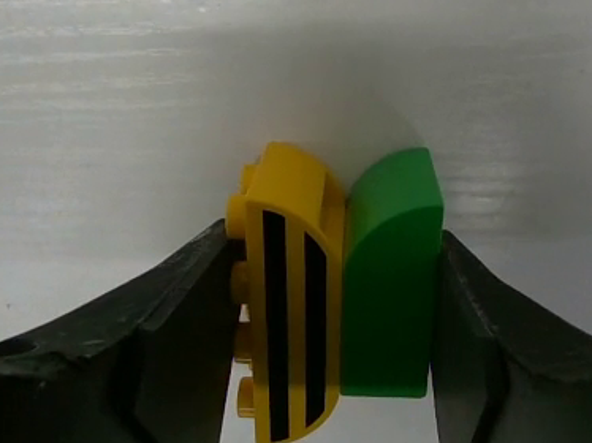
Query: If this image were projected onto a thin translucent screen, which side of the yellow brick seen at (x=282, y=307) would the green brick seen at (x=387, y=276) seem to be on, left or right, to someone standing behind the screen?
Result: left
Query: If one person said the yellow brick seen at (x=282, y=307) is left of the green brick seen at (x=387, y=276) and another said the green brick seen at (x=387, y=276) is left of the yellow brick seen at (x=282, y=307), which claim would be right, the first claim or the second claim?
Result: the first claim
